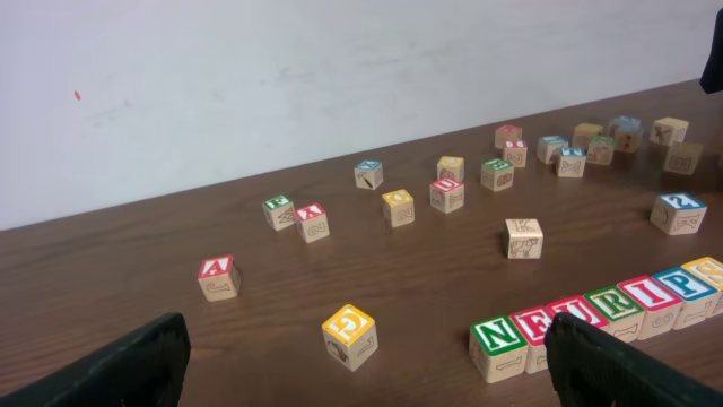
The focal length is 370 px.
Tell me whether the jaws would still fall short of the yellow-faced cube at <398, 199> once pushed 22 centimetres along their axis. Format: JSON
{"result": true}
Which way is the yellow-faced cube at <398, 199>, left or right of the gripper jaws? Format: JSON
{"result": "right"}
